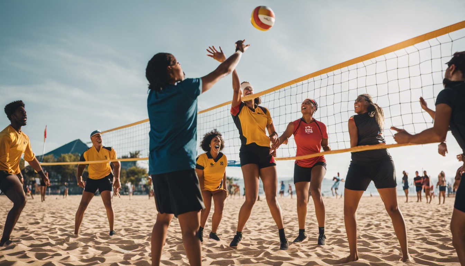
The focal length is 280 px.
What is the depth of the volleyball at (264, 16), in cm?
307.6
